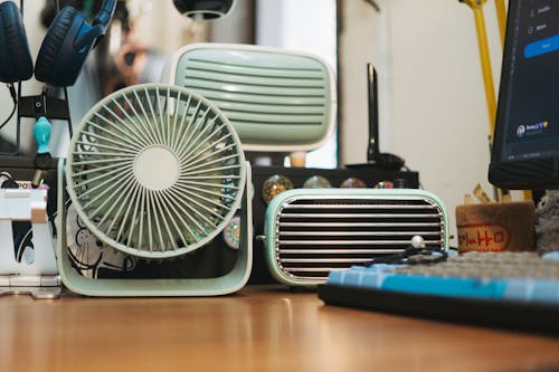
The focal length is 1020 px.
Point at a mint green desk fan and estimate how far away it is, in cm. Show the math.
Position in the image: (154, 187)
Edge pixels: (145, 84), (166, 294)
Size in pixels = sqrt((166 - 145)^2 + (294 - 84)^2) = 211 px
Real size: about 19.9 cm
Distance from the camera = focal length * real size / size in pixels = 1020 * 19.9 / 211 = 96.2 cm
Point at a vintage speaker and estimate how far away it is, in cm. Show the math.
Position in the image: (346, 229)
Edge pixels: (265, 242), (446, 213)
Size in pixels = sqrt((446 - 265)^2 + (242 - 213)^2) = 183 px
Real size: about 18.2 cm
Distance from the camera = focal length * real size / size in pixels = 1020 * 18.2 / 183 = 101.4 cm
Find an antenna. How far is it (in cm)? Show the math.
Position in the image: (373, 130)
Edge pixels: (368, 63), (380, 168)
Size in pixels = sqrt((380 - 368)^2 + (168 - 63)^2) = 106 px
Real size: about 12.6 cm
Distance from the camera = focal length * real size / size in pixels = 1020 * 12.6 / 106 = 121.2 cm
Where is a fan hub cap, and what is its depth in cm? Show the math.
Position in the image: (157, 168)
Edge pixels: (135, 158), (178, 178)
Size in pixels = sqrt((178 - 135)^2 + (178 - 158)^2) = 47 px
Real size: about 4.4 cm
Distance from the camera = focal length * real size / size in pixels = 1020 * 4.4 / 47 = 95.5 cm
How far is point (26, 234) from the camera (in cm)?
105.4
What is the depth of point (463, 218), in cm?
97.8
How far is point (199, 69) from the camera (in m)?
1.183
